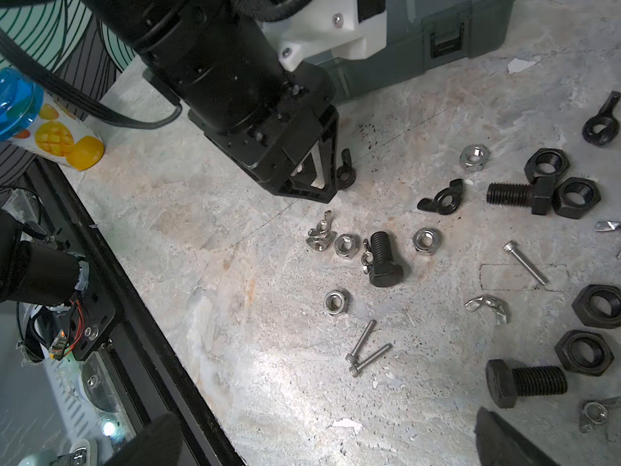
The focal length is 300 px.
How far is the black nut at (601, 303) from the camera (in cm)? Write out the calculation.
Actual size ≈ 2.5 cm
Edges: (600, 327), (603, 285)
Size in the image = √((603 - 600)² + (327 - 285)²) = 42 px
Distance from the camera = focal length · actual size / size in the image = 300 · 2.5 / 42 = 17.9 cm
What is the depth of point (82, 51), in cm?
51.9
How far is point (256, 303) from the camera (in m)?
0.290
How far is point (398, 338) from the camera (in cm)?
23.3
